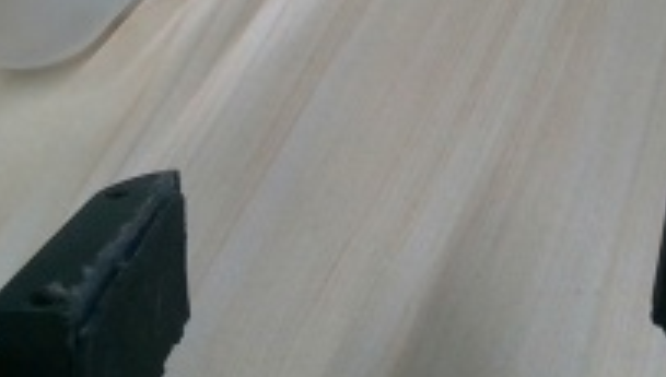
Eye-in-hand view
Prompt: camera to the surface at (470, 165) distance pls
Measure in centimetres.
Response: Roughly 17.5 centimetres from the viewpoint.

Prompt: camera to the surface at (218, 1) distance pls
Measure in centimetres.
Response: Roughly 20.0 centimetres from the viewpoint.

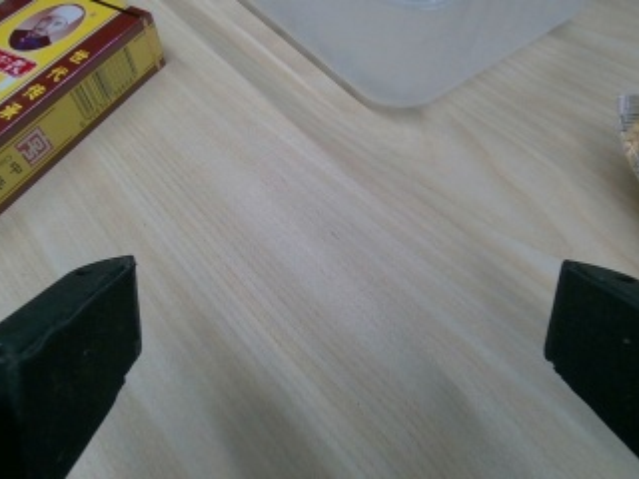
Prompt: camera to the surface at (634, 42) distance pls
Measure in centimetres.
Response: Roughly 21.0 centimetres from the viewpoint.

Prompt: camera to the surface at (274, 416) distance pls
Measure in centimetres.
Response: Roughly 11.7 centimetres from the viewpoint.

